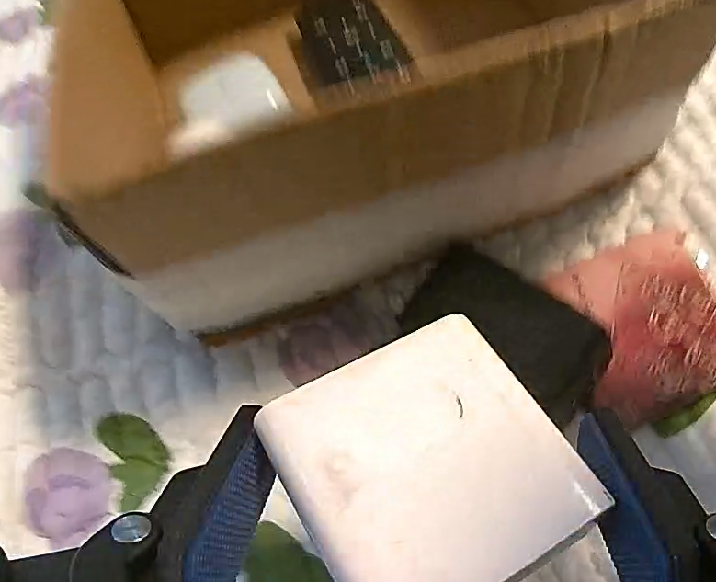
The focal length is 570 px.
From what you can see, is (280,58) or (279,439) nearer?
(279,439)

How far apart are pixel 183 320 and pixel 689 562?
0.545 ft

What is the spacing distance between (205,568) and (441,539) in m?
0.040

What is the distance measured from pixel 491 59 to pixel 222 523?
12.2cm

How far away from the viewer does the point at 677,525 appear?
0.228ft

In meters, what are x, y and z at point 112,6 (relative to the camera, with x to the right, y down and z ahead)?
(-0.129, -0.140, 0.241)

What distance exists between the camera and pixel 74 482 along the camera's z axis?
0.174 meters

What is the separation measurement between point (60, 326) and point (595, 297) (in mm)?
203

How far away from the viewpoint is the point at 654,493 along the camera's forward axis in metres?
0.077

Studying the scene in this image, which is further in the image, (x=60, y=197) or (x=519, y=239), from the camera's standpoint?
(x=519, y=239)

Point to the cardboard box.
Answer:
(355, 156)

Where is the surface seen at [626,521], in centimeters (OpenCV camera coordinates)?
(4.3, 3.9, 8.0)

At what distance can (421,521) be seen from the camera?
3.60 inches

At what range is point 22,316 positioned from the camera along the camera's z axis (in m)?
0.205

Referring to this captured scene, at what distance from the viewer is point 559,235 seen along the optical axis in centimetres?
21.2

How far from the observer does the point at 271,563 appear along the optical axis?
16.6 cm

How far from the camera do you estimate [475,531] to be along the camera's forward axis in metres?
0.089

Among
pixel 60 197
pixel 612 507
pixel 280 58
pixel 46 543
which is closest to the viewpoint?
pixel 612 507
